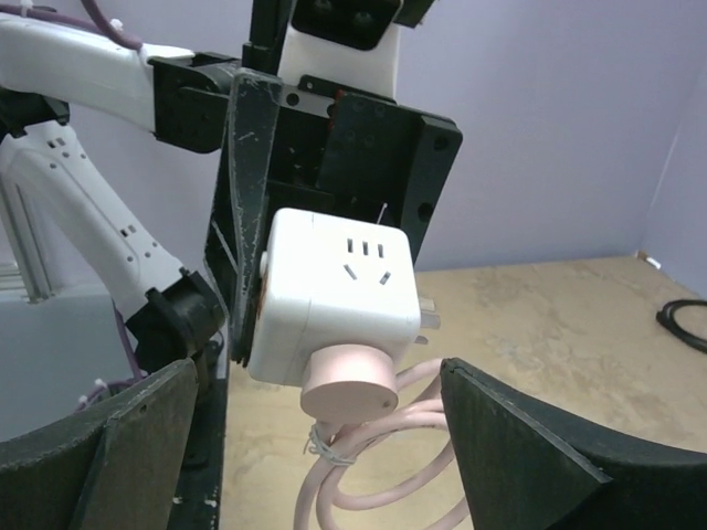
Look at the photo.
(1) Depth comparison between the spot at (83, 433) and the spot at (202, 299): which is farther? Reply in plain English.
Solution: The farther one is the spot at (202, 299).
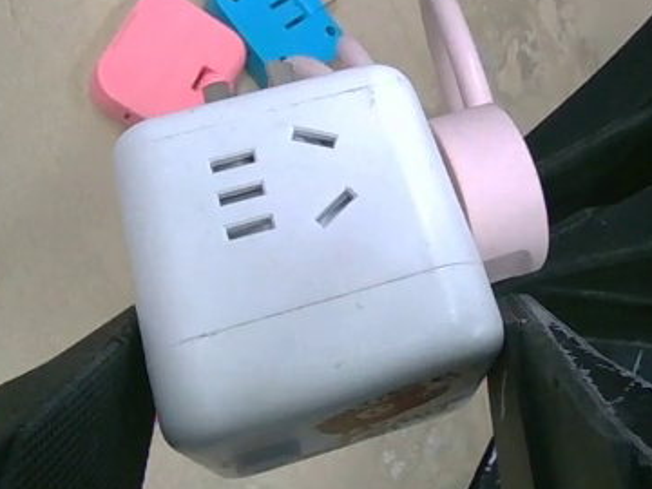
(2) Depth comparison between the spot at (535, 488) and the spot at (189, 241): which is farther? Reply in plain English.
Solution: The farther one is the spot at (189, 241).
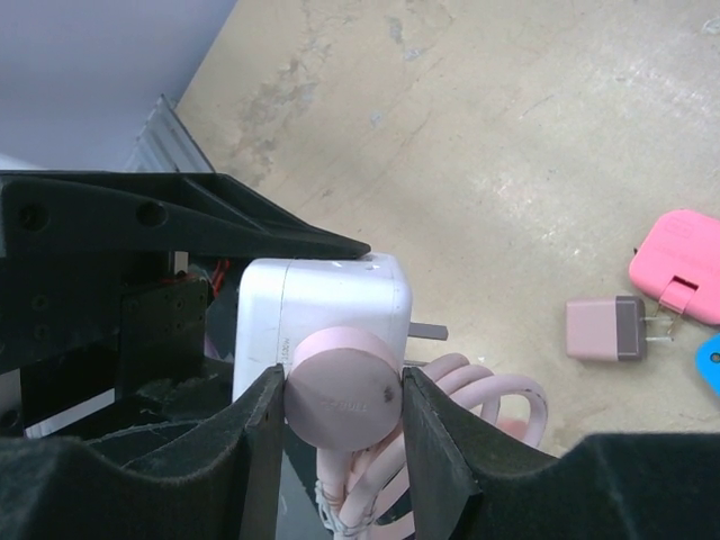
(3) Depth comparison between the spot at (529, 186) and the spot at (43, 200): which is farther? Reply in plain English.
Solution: The farther one is the spot at (529, 186).
